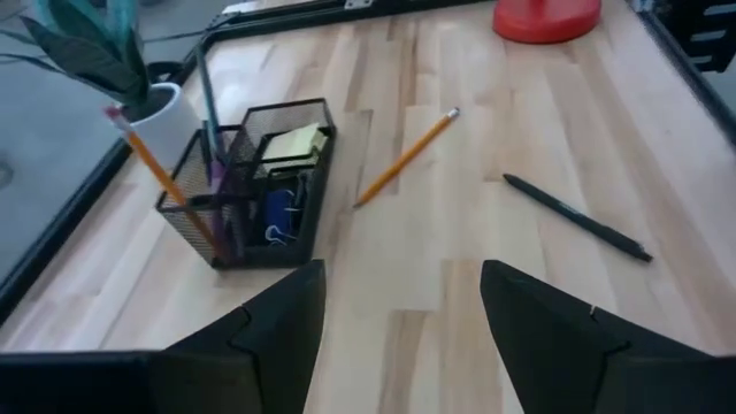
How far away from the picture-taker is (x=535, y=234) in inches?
13.40

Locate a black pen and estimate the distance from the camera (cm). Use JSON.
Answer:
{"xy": [575, 216], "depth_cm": 34.2}

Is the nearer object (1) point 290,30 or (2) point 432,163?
(2) point 432,163

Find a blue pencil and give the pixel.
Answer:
(207, 85)

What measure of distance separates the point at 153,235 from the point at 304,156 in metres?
0.19

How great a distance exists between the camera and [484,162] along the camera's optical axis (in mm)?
408

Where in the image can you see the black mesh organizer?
[259,189]

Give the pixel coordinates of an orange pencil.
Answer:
[161,173]

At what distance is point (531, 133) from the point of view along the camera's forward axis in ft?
1.40

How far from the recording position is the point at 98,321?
1.154 feet

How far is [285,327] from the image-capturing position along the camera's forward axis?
72mm

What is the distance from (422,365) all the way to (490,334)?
0.06 metres

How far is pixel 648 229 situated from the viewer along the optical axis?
1.066 ft

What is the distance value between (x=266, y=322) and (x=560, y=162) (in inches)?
15.59

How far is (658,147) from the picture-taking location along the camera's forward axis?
15.06 inches

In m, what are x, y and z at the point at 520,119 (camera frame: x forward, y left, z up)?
(0.445, -0.179, 0.111)

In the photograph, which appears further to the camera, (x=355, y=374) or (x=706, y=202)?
(x=706, y=202)

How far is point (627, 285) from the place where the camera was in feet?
0.97

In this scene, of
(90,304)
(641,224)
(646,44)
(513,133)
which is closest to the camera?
(641,224)

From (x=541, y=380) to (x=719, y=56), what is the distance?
0.85 m

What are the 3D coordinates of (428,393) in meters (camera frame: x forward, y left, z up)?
(0.268, -0.041, -0.132)
